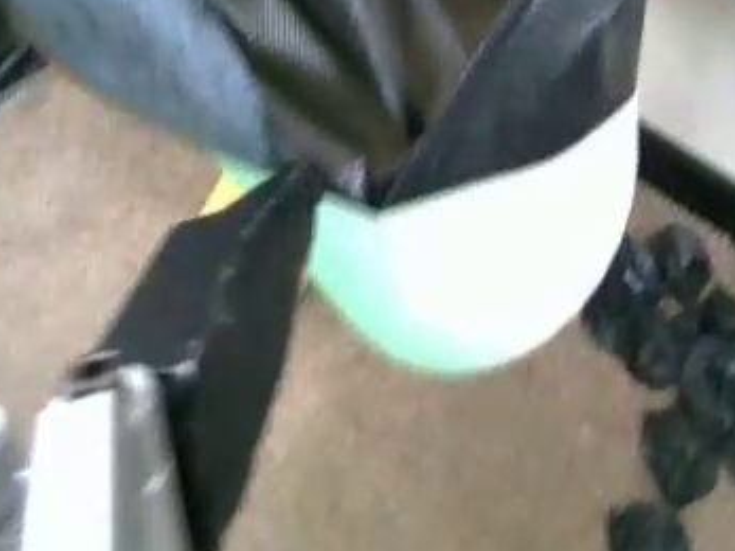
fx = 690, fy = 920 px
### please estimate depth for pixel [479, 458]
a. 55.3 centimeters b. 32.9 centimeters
a

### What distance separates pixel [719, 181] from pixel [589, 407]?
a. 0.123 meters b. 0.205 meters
b

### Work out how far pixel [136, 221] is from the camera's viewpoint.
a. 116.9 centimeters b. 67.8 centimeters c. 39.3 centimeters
b

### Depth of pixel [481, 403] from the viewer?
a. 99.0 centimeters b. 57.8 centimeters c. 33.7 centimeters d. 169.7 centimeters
b

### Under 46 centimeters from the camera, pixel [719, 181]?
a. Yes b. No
b

